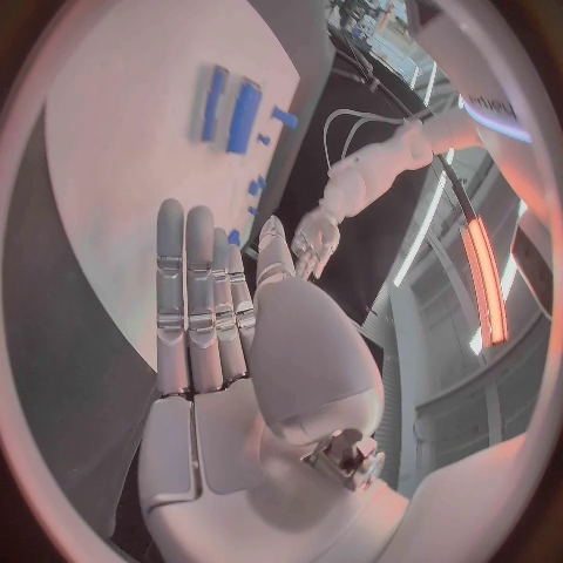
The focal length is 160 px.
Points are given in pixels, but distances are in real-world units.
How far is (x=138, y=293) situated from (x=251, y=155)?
0.842 ft

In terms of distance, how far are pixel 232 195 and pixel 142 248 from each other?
0.192m

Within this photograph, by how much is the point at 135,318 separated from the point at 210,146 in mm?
178

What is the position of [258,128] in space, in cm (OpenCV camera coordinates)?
(-3.0, -21.2, 22.6)

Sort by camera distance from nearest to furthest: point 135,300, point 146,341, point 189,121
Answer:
point 189,121
point 135,300
point 146,341

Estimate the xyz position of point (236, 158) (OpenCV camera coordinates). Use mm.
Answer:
(-62, -153, 215)

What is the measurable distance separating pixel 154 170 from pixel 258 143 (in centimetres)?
23.2

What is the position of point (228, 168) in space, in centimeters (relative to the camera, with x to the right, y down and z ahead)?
(-7.1, -13.6, 20.9)

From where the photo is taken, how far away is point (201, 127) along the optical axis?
118mm

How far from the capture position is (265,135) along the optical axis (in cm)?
26.9

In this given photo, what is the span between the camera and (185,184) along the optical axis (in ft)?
0.465

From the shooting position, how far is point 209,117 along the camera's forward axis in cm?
11.2

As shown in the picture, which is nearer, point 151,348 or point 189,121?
point 189,121

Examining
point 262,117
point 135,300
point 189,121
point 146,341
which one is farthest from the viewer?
point 262,117

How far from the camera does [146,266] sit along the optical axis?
0.429ft

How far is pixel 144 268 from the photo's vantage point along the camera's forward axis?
12.9cm

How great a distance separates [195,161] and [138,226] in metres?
0.080

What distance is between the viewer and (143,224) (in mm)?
108

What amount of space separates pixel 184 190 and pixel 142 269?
0.261 ft

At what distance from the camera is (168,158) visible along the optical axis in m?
0.102

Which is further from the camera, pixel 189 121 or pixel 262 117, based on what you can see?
pixel 262 117

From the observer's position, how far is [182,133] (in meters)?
0.101

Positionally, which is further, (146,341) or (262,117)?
(262,117)
